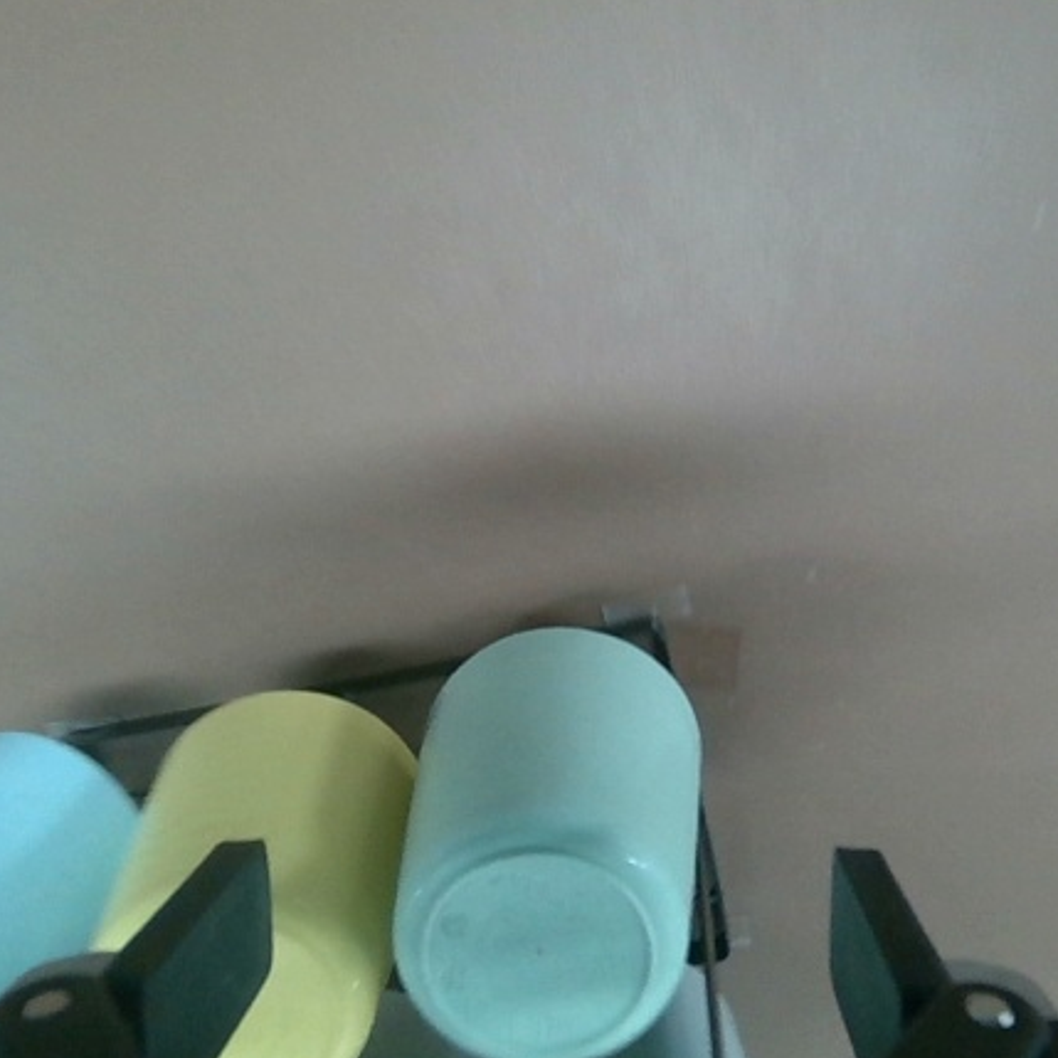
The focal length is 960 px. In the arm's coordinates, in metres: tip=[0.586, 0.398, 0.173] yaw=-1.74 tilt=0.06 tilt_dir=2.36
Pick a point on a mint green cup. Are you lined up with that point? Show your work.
Mint green cup: at (553, 820)
Where the gripper would land: (572, 797)
Offset right in the picture ~ -0.004 m
Offset up in the picture ~ -0.003 m
Picture right, in the arm's axes = (cos(yaw), sin(yaw)) = (cos(-1.74), sin(-1.74)) = (-0.168, -0.986)
Picture up, in the arm's axes = (-sin(yaw), cos(yaw)) = (0.986, -0.168)
Move = offset right * picture right + offset up * picture up = -0.004 * (-0.168, -0.986) + (-0.003) * (0.986, -0.168) = (-0.002, 0.004) m
Goal = tip + move = (0.586, 0.398) + (-0.002, 0.004) = (0.584, 0.402) m
Length of the move = sqrt((-0.002)**2 + 0.004**2) = 0.004 m
Lined up (within 0.02 m)? 0.004 < 0.02, so yes
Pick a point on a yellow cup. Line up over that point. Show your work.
Yellow cup: at (307, 775)
Where the gripper would land: (572, 797)
Offset right in the picture ~ -0.069 m
Offset up in the picture ~ -0.013 m, after correcting for the viewing angle (in raw pixels, the point is above the landing spot)
Picture right, in the arm's axes = (cos(yaw), sin(yaw)) = (cos(-1.74), sin(-1.74)) = (-0.168, -0.986)
Picture up, in the arm's axes = (-sin(yaw), cos(yaw)) = (0.986, -0.168)
Move = offset right * picture right + offset up * picture up = -0.069 * (-0.168, -0.986) + (-0.013) * (0.986, -0.168) = (-0.001, 0.070) m
Goal = tip + move = (0.586, 0.398) + (-0.001, 0.070) = (0.585, 0.468) m
Length of the move = sqrt((-0.001)**2 + 0.070**2) = 0.070 m
Lined up already (within 0.02 m)? 0.070 >= 0.02, so no
